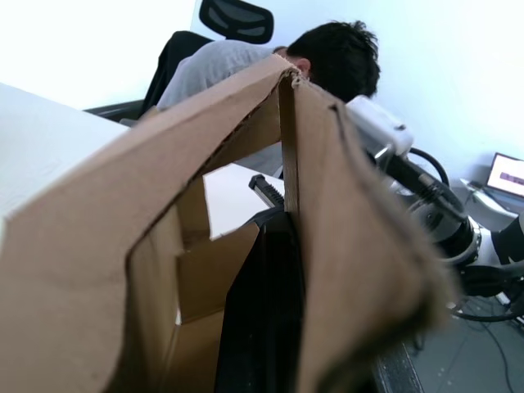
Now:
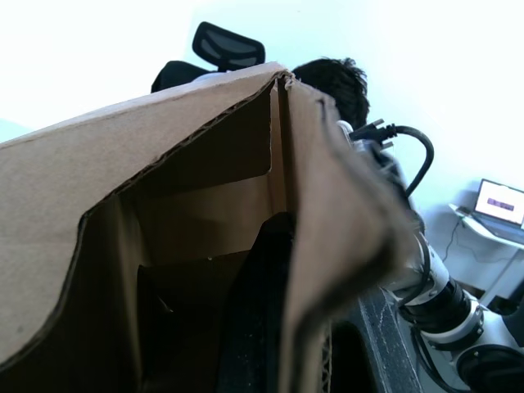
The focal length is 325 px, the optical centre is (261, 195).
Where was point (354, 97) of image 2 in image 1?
[365, 62]
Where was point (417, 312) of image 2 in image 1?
hidden
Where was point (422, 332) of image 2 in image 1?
hidden
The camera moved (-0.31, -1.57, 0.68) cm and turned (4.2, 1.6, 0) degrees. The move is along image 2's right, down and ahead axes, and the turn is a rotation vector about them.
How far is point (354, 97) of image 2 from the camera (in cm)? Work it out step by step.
Same point in image 1: (365, 62)
Lens distortion: small
Corrected for the turn = (365, 62) rotated by (-4.2, -1.6, 0) degrees = (352, 90)
Shift in y = 90 - 97 = -7 px, too small to triangulate
Depth by eye ~ 91.0 cm
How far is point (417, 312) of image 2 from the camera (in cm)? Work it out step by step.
Same point in image 1: hidden, so can't triangulate
Depth by eye ~ 31.8 cm
